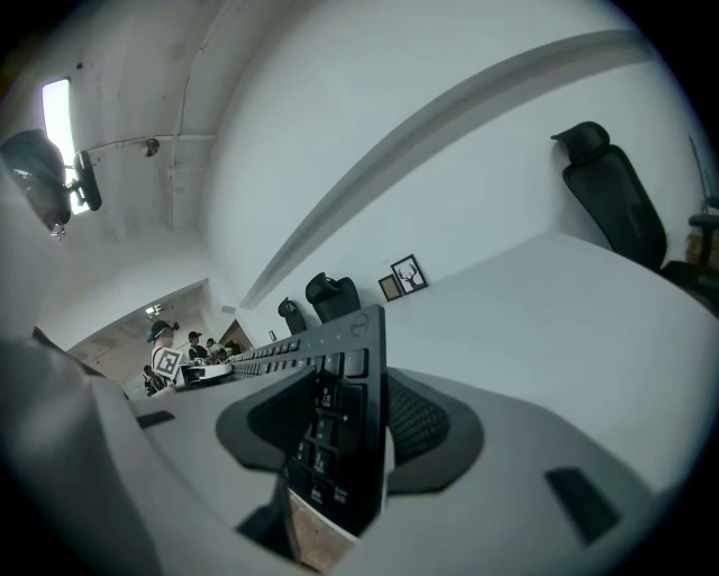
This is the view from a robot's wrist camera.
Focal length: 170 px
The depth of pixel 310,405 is 9 cm.
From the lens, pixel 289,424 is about 7 cm away.
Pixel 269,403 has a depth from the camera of 6 cm.
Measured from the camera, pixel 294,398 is 8 cm away.
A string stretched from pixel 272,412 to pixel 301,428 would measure 3 cm.
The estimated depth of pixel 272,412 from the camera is 6 cm.
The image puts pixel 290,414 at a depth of 7 cm.
